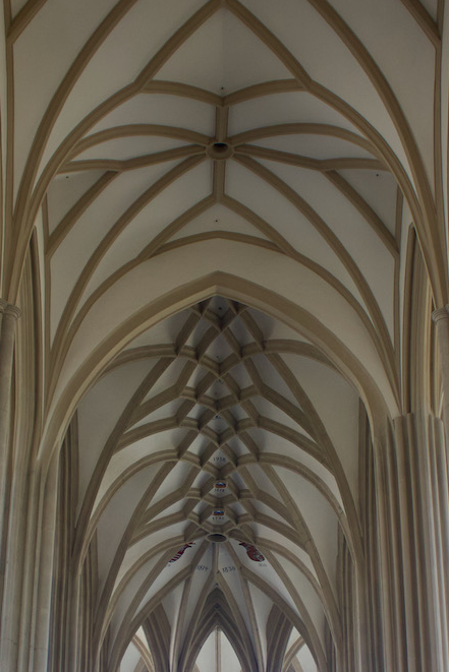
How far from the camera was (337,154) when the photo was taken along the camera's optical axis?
61.9 feet

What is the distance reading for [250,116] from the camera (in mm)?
18761

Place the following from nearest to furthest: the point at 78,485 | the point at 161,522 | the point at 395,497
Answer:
1. the point at 395,497
2. the point at 78,485
3. the point at 161,522

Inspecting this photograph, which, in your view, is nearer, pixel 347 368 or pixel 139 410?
pixel 347 368

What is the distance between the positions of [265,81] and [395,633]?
8059 millimetres

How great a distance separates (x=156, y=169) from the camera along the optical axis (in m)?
19.5

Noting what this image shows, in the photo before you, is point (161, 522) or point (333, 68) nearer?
point (333, 68)

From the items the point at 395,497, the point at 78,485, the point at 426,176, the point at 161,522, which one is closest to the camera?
the point at 426,176

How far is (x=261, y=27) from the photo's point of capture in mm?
17024

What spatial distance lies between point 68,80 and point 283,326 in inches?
320

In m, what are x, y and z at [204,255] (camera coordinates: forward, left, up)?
(21.05, 0.34, 1.31)

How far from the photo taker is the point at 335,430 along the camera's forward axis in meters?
23.9

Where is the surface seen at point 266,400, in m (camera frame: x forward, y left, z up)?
(24.91, -0.83, -1.28)

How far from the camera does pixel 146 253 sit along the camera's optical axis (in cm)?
2052

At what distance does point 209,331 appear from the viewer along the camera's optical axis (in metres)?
23.6

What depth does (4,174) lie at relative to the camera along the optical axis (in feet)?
51.4

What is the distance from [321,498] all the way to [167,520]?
3.84m

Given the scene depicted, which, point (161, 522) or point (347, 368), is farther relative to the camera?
point (161, 522)

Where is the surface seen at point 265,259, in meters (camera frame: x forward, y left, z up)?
(21.07, -0.68, 1.24)

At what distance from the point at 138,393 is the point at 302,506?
217 inches

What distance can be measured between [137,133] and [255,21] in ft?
8.07

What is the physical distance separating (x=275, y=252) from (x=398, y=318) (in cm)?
284

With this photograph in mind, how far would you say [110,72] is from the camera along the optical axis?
16.9 meters
